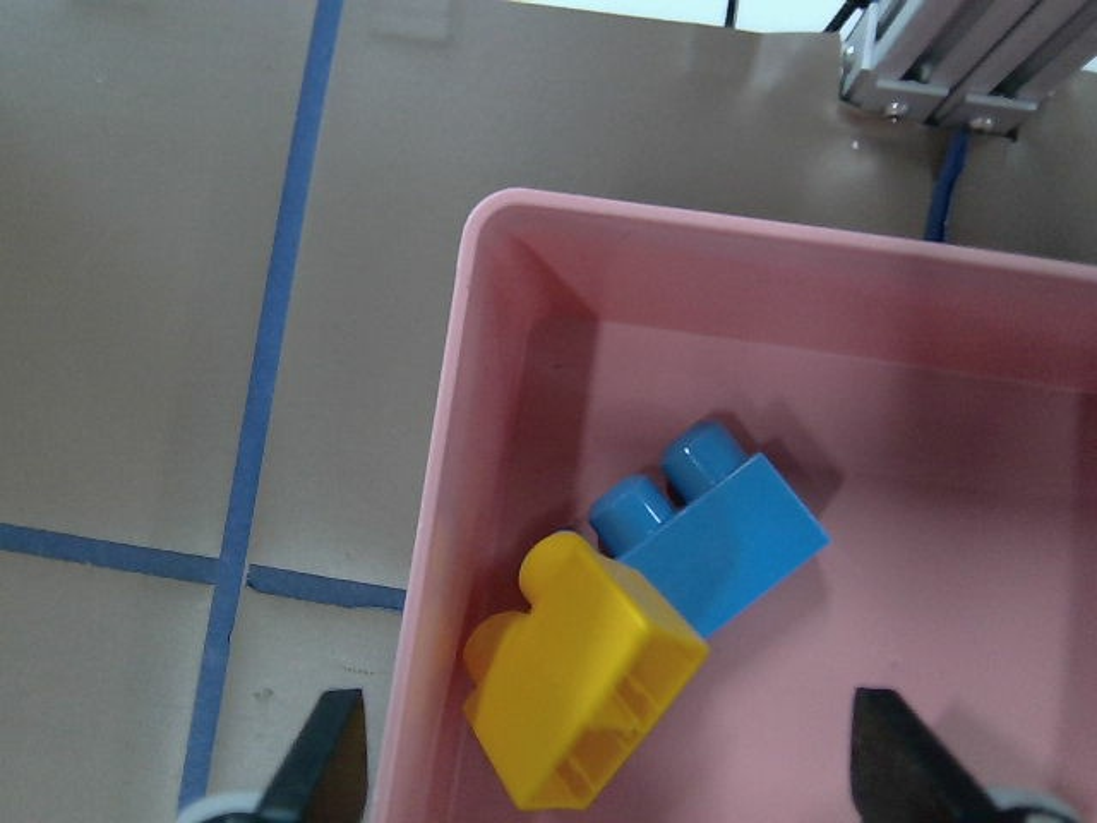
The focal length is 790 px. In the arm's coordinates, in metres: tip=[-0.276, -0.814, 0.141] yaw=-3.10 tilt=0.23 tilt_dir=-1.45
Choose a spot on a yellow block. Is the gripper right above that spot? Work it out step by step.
Yellow block: at (576, 676)
Spot straight below the gripper: (606, 652)
Offset right in the image ≈ -0.008 m
Offset up in the image ≈ -0.008 m
Image right, in the arm's axes = (cos(yaw), sin(yaw)) = (cos(-3.10), sin(-3.10)) = (-0.999, -0.042)
Image up, in the arm's axes = (-sin(yaw), cos(yaw)) = (0.042, -0.999)
Move = offset right × image right + offset up × image up = -0.008 × (-0.999, -0.042) + (-0.008) × (0.042, -0.999) = (0.008, 0.008) m
New position = tip + move = (-0.276, -0.814) + (0.008, 0.008) = (-0.268, -0.806) m
Distance to move = √(0.008² + 0.008²) = 0.011 m
Lined up (within 0.02 m)? 0.011 < 0.02, so yes
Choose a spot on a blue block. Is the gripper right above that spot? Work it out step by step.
Blue block: at (713, 552)
Spot straight below the gripper: (606, 652)
Offset right in the image ≈ 0.037 m
Offset up in the image ≈ 0.023 m
Image right, in the arm's axes = (cos(yaw), sin(yaw)) = (cos(-3.10), sin(-3.10)) = (-0.999, -0.042)
Image up, in the arm's axes = (-sin(yaw), cos(yaw)) = (0.042, -0.999)
Move = offset right × image right + offset up × image up = 0.037 × (-0.999, -0.042) + 0.023 × (0.042, -0.999) = (-0.036, -0.025) m
New position = tip + move = (-0.276, -0.814) + (-0.036, -0.025) = (-0.312, -0.839) m
Distance to move = √((-0.036)² + (-0.025)²) = 0.044 m
Lined up (within 0.02 m)? 0.044 ≥ 0.02, so no
